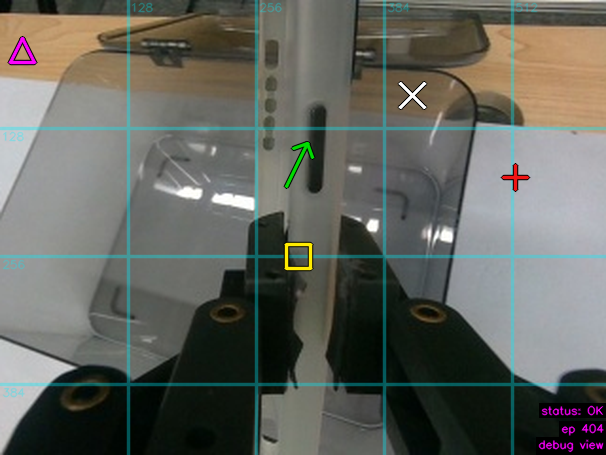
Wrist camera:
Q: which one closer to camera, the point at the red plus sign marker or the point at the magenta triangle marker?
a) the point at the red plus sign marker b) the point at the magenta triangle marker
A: a
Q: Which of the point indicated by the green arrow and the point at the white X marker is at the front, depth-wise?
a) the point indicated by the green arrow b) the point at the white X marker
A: a
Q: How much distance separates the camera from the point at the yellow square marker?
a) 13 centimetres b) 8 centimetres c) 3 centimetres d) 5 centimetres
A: b
